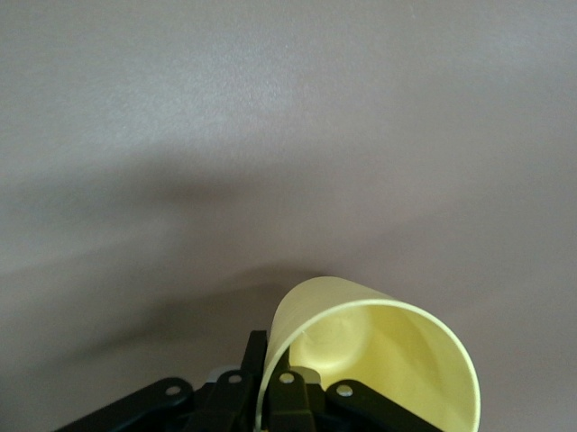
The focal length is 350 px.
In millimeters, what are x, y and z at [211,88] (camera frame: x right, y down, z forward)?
(-40, -67, 176)

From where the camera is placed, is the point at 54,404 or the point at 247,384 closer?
the point at 247,384

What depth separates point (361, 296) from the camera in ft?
0.460

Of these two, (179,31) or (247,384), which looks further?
(179,31)

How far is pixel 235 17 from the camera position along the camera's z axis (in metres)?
0.173

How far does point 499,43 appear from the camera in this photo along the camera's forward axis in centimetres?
21.1

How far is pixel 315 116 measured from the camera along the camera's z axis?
0.192m

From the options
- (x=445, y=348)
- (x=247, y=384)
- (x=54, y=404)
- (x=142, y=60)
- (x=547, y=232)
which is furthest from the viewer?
(x=547, y=232)

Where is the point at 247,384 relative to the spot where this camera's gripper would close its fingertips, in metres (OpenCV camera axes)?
(-0.004, -0.008, -0.049)

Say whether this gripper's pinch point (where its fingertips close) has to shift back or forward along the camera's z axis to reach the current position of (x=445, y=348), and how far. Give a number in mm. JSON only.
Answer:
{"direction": "back", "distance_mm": 23}

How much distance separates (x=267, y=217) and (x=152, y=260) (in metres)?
0.066

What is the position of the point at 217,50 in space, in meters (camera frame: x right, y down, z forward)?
(-0.037, -0.085, 0.174)

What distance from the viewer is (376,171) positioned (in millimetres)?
208

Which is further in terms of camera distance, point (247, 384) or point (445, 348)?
point (445, 348)

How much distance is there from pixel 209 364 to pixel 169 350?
0.025 m

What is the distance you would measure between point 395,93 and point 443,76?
0.033 m

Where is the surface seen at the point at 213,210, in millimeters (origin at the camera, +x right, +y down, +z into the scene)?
(-42, -5, 188)

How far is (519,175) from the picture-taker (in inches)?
9.23

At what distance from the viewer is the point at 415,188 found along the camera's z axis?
21.6cm

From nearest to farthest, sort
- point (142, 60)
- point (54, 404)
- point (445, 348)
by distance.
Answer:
point (445, 348) → point (142, 60) → point (54, 404)

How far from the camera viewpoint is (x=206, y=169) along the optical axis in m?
0.183

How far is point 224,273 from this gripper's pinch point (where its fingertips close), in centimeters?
5.3

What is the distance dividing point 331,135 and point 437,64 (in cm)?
7.8

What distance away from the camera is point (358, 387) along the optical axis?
0.363 feet

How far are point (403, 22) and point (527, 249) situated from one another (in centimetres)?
17.9

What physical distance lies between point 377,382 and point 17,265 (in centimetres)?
19.3

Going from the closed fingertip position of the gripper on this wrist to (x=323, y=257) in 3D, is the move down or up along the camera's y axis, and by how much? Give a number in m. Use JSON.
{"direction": "up", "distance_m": 0.039}
